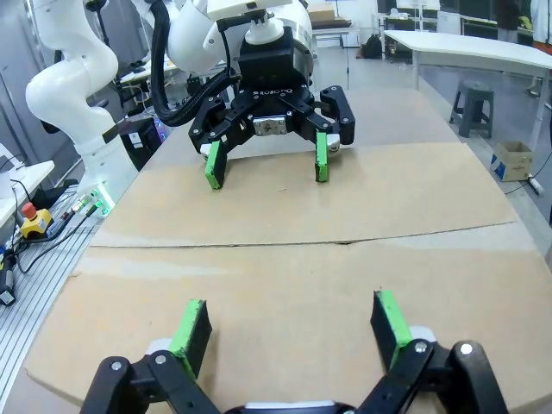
Measured from the camera, the spot at pixel 421,156 is 26.1 centimeters away.
The spot at pixel 185,209 is farther from the camera than the spot at pixel 360,299 by 10.1 centimeters.
The distance from the camera to the spot at pixel 386,18 comes out to 313.8 centimeters.
The range from the camera to the spot at pixel 323,309 is 15.0 centimeters.
The distance from the camera to the spot at pixel 103,160 is 63.0 centimeters.
